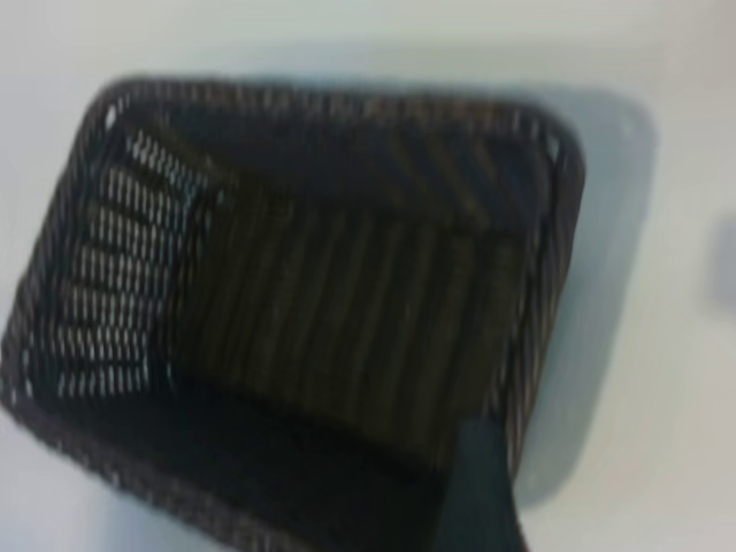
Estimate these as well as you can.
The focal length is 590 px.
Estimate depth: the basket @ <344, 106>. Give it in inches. Along the camera's viewing axis, the basket @ <344, 106> is 6.8 in out.
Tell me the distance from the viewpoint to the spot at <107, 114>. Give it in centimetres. The spot at <107, 114> sits 22.4 cm from the camera.
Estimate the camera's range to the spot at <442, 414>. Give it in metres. In this image, the depth of the spot at <442, 414> is roughly 0.195 m.
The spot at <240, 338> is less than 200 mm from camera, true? No
